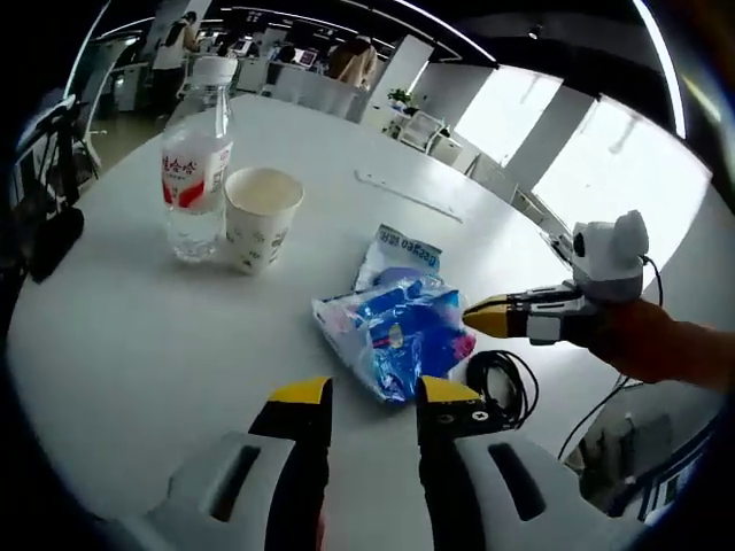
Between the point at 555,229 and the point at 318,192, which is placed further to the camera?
the point at 555,229

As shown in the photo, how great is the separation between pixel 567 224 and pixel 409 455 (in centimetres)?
280.3

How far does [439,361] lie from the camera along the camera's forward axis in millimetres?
190

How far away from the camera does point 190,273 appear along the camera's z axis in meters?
0.172

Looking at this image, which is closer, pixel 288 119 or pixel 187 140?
pixel 187 140

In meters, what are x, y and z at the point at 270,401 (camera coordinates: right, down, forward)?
(-0.041, 0.050, 0.080)

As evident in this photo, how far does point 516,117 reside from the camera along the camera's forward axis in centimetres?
264.3

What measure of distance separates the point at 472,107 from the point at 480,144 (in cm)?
103.2

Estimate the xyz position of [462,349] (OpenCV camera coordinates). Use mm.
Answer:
(78, 67, 197)

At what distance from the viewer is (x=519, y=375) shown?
255mm

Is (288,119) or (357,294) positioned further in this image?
(288,119)

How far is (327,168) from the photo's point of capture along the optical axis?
0.434m

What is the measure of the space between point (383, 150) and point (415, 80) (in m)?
5.387

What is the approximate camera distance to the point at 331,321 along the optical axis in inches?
7.22

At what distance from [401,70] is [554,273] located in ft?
18.143

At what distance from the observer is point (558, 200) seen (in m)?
2.056

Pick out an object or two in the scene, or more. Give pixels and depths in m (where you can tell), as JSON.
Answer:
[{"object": "big round white table", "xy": [126, 344]}, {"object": "red label", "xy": [195, 160], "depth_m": 0.116}, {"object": "coiled black cable", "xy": [500, 385]}, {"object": "crinkly blue plastic pack", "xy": [395, 333], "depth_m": 0.191}]

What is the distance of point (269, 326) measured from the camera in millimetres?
182
